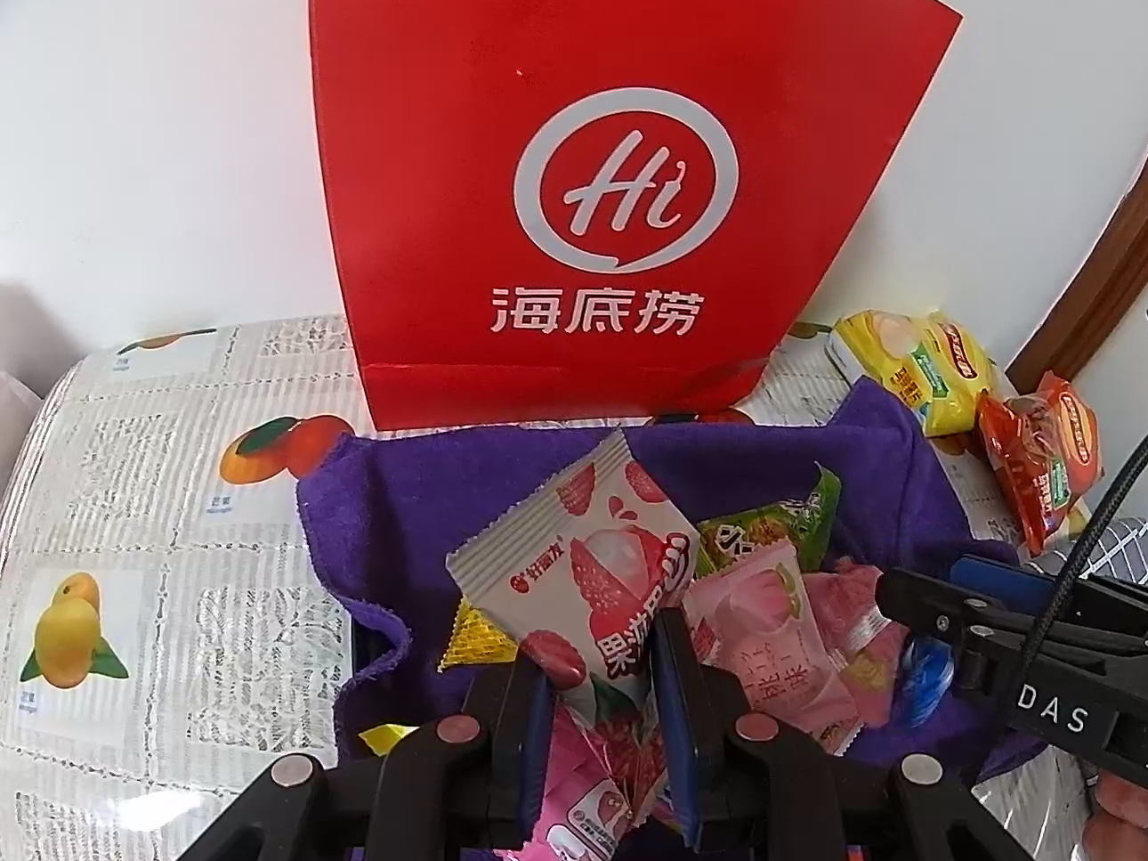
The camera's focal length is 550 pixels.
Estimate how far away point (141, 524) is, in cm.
21.7
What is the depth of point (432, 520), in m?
0.239
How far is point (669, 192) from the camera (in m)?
0.184
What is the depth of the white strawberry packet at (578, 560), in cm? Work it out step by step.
Real size: about 4.1 cm
Endpoints: (529, 495), (646, 650)
Apparent size = sqrt((646 - 529)^2 + (650 - 495)^2) = 194 px
Depth = focal length * real size / apparent size = 550 * 4.1 / 194 = 11.6 cm
